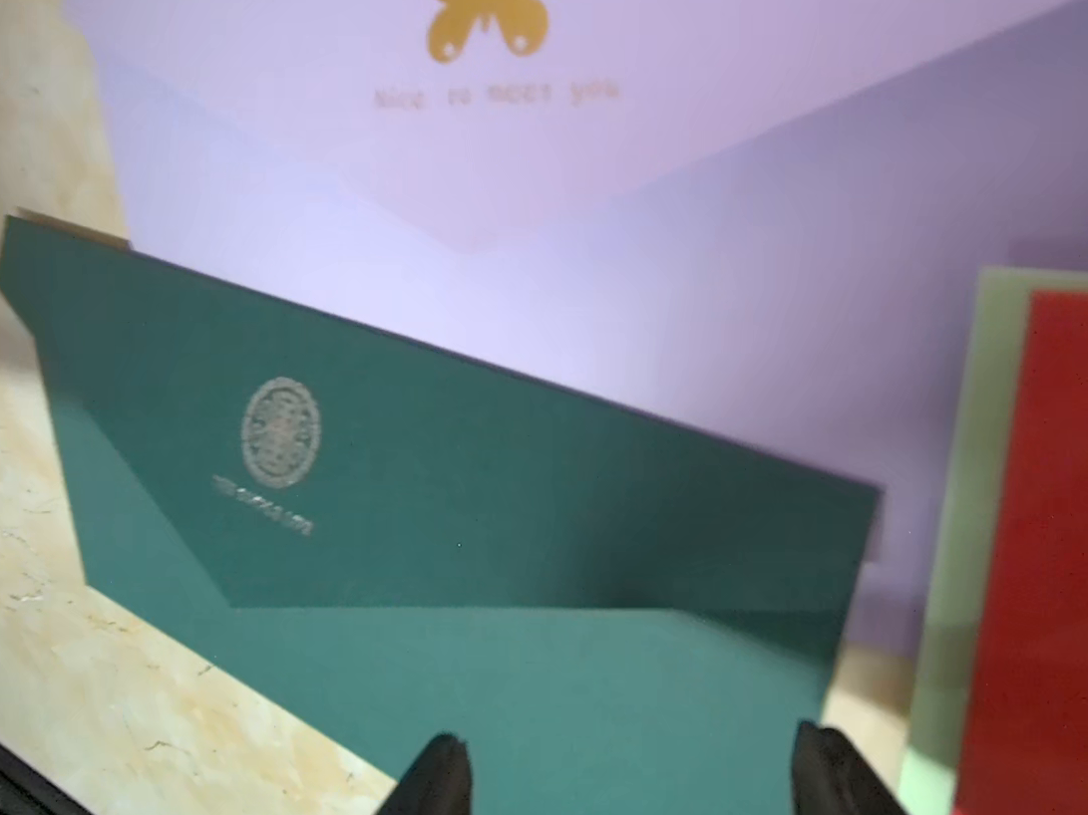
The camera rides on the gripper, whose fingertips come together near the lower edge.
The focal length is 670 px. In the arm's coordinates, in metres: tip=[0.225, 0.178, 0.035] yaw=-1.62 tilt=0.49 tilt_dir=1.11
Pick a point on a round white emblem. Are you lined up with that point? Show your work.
Round white emblem: at (281, 415)
Spot straight below the gripper: (704, 657)
Gap right in the image ≈ -0.102 m
Gap up in the image ≈ 0.026 m
Image right, in the arm's axes = (cos(yaw), sin(yaw)) = (cos(-1.62), sin(-1.62)) = (-0.049, -0.999)
Image up, in the arm's axes = (-sin(yaw), cos(yaw)) = (0.999, -0.049)
Move = gap right × image right + gap up × image up = -0.102 × (-0.049, -0.999) + 0.026 × (0.999, -0.049) = (0.031, 0.101) m
Goal = tip + move = (0.225, 0.178) + (0.031, 0.101) = (0.256, 0.279) m
Length of the move = √(0.031² + 0.101²) = 0.106 m
Lined up (within 0.02 m)? 0.106 ≥ 0.02, so no
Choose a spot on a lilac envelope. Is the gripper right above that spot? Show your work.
Lilac envelope: at (660, 149)
Spot straight below the gripper: (704, 657)
Gap right in the image ≈ -0.010 m
Gap up in the image ≈ 0.079 m
Image right, in the arm's axes = (cos(yaw), sin(yaw)) = (cos(-1.62), sin(-1.62)) = (-0.049, -0.999)
Image up, in the arm's axes = (-sin(yaw), cos(yaw)) = (0.999, -0.049)
Move = gap right × image right + gap up × image up = -0.010 × (-0.049, -0.999) + 0.079 × (0.999, -0.049) = (0.079, 0.006) m
Goal = tip + move = (0.225, 0.178) + (0.079, 0.006) = (0.304, 0.184) m
Length of the move = √(0.079² + 0.006²) = 0.079 m
Lined up (within 0.02 m)? 0.079 ≥ 0.02, so no
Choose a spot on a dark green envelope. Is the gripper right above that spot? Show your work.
Dark green envelope: at (528, 569)
Spot straight below the gripper: (704, 657)
Gap right in the image ≈ -0.037 m
Gap up in the image ≈ 0.006 m
Image right, in the arm's axes = (cos(yaw), sin(yaw)) = (cos(-1.62), sin(-1.62)) = (-0.049, -0.999)
Image up, in the arm's axes = (-sin(yaw), cos(yaw)) = (0.999, -0.049)
Move = gap right × image right + gap up × image up = -0.037 × (-0.049, -0.999) + 0.006 × (0.999, -0.049) = (0.008, 0.037) m
Goal = tip + move = (0.225, 0.178) + (0.008, 0.037) = (0.233, 0.215) m
Length of the move = √(0.008² + 0.037²) = 0.038 m
Lined up (within 0.02 m)? 0.038 ≥ 0.02, so no
